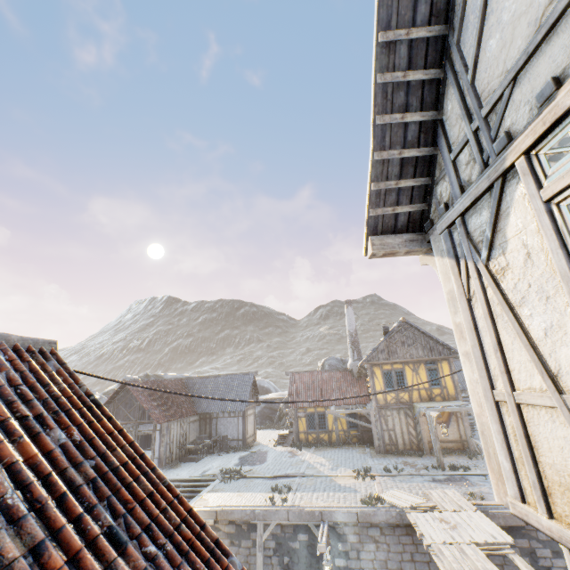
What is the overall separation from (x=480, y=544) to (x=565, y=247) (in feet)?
36.6

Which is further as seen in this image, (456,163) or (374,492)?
(374,492)

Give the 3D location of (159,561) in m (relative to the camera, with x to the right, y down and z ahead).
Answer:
(-1.10, 2.42, 2.50)

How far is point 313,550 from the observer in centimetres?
1148

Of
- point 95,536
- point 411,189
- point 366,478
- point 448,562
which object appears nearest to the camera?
point 95,536

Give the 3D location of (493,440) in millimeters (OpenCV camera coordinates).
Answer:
(2101, 1564, 2867)

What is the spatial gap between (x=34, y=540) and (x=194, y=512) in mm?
1853

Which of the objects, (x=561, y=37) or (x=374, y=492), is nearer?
(x=561, y=37)

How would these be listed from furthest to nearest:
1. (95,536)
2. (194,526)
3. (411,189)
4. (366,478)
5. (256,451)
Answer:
(256,451) > (366,478) > (411,189) > (194,526) > (95,536)

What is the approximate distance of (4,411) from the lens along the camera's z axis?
257 centimetres

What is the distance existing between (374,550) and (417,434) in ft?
32.3

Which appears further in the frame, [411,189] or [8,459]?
[411,189]

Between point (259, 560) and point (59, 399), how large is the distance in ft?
42.7

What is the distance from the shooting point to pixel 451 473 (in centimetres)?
1480

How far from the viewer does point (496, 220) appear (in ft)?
8.55

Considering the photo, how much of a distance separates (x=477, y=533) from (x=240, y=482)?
11483 mm

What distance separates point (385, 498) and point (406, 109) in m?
14.5

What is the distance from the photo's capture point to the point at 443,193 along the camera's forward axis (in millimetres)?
3645

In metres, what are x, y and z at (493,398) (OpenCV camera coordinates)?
(2.03, 1.10, 2.77)

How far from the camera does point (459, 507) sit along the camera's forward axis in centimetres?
1073

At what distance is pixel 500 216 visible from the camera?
8.41 ft

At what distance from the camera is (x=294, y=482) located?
15383 mm

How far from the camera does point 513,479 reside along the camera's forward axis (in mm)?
2590
